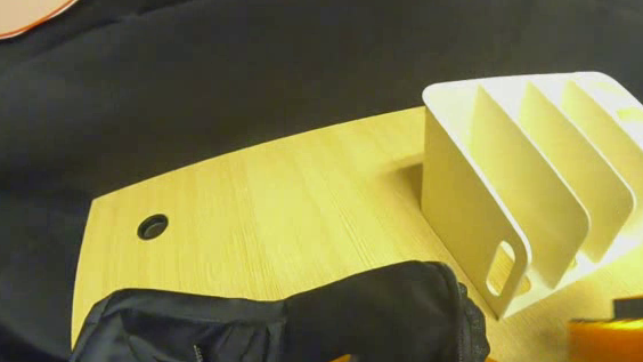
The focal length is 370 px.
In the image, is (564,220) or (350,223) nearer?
(564,220)

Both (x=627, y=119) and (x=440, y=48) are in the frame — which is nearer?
(x=627, y=119)

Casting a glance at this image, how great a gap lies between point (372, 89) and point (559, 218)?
41.4 centimetres

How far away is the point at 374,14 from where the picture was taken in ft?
1.67

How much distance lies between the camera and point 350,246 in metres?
0.45

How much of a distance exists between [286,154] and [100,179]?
1.157ft

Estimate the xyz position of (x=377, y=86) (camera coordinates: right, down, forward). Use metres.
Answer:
(0.092, -0.192, 0.622)

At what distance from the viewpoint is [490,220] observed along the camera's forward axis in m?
0.31

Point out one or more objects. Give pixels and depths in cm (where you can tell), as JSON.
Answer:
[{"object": "black schoolbag", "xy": [365, 354]}, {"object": "white bookshelf", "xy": [548, 183], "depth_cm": 31.8}, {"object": "table", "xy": [274, 206], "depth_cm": 52.1}]

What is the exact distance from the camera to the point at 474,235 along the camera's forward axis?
1.140 feet

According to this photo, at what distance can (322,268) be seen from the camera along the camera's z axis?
0.42 metres

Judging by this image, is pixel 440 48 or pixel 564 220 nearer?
pixel 564 220

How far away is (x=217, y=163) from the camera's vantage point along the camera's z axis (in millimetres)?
625

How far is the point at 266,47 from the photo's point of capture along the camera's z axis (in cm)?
51.1

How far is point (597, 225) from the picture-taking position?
0.34m

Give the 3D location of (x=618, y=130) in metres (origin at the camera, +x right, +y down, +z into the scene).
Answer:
(0.372, -0.089, 0.351)

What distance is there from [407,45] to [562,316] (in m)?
0.52

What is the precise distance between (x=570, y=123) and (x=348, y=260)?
333 millimetres
